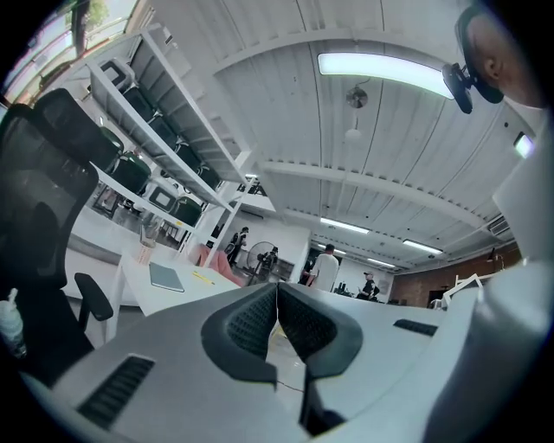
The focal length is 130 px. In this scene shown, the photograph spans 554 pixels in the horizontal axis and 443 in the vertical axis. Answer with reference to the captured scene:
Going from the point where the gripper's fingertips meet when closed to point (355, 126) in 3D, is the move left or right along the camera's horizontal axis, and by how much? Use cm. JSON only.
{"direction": "right", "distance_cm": 90.5}

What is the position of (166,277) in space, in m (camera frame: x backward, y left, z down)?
(-0.508, 0.540, 0.288)

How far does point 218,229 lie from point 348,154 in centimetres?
528.9

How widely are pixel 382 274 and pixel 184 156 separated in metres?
7.510

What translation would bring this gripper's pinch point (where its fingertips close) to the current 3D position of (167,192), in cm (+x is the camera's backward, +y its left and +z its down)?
(-88.5, 100.2, -29.9)

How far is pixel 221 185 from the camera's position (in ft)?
6.838

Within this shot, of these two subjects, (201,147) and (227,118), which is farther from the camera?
(227,118)

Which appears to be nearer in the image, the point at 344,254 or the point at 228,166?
the point at 228,166

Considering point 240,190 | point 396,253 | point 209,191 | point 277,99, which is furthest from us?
point 240,190

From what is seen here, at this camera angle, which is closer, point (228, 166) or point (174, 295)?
point (174, 295)

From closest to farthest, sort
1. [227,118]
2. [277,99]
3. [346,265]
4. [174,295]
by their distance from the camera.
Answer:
[174,295], [277,99], [227,118], [346,265]

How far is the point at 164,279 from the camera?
0.485m

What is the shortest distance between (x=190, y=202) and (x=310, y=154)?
2066 mm

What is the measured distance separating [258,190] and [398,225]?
518.6 cm

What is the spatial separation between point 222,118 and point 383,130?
2.296m

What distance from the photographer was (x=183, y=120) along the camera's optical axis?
101.4cm

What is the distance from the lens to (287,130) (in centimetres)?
192.9

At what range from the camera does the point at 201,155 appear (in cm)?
155.9

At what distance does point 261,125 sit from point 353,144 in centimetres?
154.4

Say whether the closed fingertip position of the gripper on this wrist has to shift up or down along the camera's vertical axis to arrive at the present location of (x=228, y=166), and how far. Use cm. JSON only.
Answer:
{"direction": "up", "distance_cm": 73.5}

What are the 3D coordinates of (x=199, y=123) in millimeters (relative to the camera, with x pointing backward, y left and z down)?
(-1006, 744, -937)

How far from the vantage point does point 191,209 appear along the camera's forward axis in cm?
127.2

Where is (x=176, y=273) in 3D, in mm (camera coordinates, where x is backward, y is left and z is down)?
(-613, 569, 313)

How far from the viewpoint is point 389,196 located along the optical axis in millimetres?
2127

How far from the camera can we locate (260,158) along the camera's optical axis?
2637 millimetres

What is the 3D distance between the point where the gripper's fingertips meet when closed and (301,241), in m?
5.124

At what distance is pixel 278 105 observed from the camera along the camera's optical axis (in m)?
1.584
